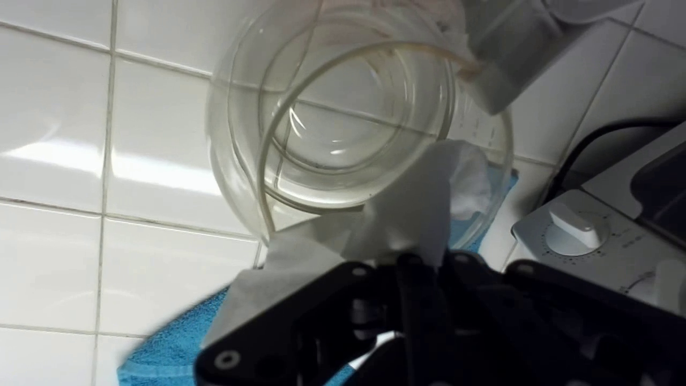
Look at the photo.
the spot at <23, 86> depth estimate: 23.7 cm.
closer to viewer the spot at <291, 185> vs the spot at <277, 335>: The spot at <277, 335>.
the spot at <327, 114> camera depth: 27.5 cm.
